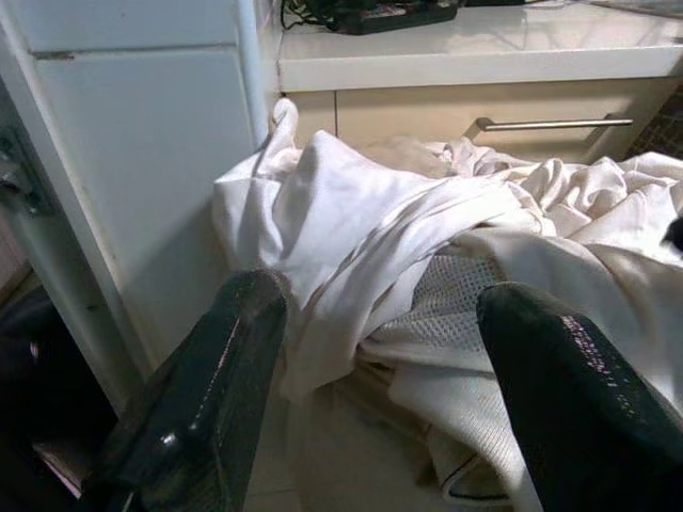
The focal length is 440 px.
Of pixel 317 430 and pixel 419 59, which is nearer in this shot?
pixel 317 430

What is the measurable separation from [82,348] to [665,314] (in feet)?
1.409

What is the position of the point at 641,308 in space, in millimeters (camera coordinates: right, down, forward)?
(139, 21, 200)

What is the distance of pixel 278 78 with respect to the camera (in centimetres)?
47.3

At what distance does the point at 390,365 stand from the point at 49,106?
0.837 feet

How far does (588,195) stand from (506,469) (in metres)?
0.203

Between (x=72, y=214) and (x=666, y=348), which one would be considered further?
(x=72, y=214)

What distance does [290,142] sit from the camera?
30.0 centimetres

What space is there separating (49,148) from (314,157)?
0.558 feet

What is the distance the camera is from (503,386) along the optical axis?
0.094 meters

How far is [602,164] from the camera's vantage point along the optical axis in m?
0.298

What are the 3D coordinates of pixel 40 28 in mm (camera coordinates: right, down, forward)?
(-170, -132, 239)

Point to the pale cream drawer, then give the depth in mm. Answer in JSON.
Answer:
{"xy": [458, 117], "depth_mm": 560}

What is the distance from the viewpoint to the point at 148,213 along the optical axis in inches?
12.64

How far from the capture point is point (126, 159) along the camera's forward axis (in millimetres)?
292

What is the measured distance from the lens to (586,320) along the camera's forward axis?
0.247 ft

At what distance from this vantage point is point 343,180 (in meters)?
0.244
